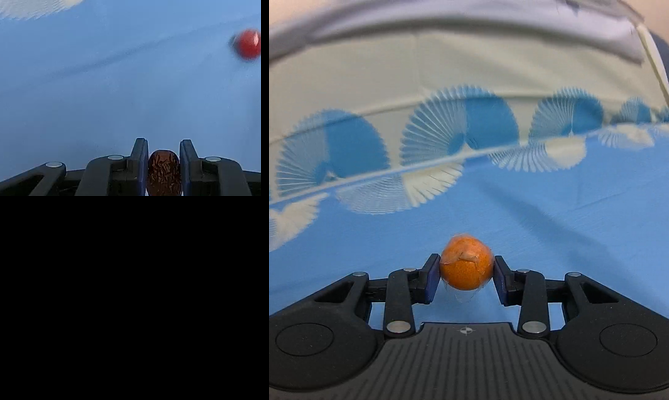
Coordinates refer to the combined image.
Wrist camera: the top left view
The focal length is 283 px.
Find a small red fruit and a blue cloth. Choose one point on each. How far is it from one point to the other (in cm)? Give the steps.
Small red fruit: pixel (250, 44), depth ~ 30.0 cm
Blue cloth: pixel (60, 89), depth ~ 29.6 cm
Offset in the image plane ~ 21.5 cm
Depth offset = 30.0 - 29.6 = 0.4 cm
Straight-line distance = sqrt(offset in the image plane**2 + depth offset**2) = sqrt(21.5**2 + 0.4**2) = 21.5 cm
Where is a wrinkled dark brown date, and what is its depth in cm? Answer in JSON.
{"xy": [164, 179], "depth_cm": 12.1}
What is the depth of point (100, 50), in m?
0.321
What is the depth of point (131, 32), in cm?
33.1
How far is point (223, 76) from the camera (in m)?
0.299
